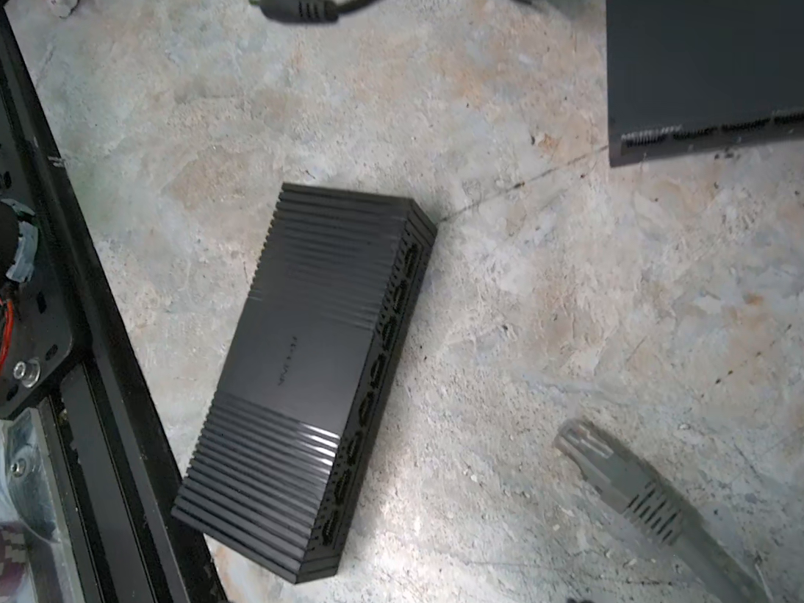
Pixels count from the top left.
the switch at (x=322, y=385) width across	7.0 cm.
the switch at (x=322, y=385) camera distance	18.9 cm.
